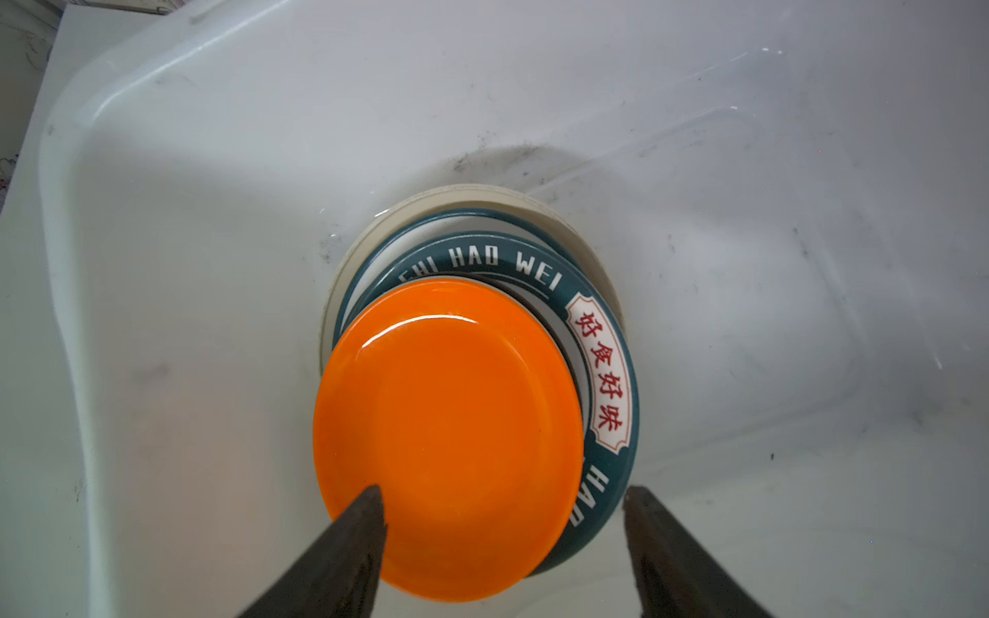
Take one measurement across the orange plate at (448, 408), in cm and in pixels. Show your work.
Real size ≈ 14.6 cm
Edge pixels: (314, 425), (582, 453)
Size in the image = √((582 − 314)² + (453 − 425)²) = 269 px
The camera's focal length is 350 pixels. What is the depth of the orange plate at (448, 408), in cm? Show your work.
Depth = focal length × real size ÷ size in the image = 350 × 14.6 ÷ 269 = 19.0 cm
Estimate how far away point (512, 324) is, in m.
0.179
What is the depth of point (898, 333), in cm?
20.5
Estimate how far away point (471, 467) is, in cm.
17.7
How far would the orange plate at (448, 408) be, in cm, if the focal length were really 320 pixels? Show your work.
Depth = focal length × real size ÷ size in the image = 320 × 14.6 ÷ 269 = 17.4 cm
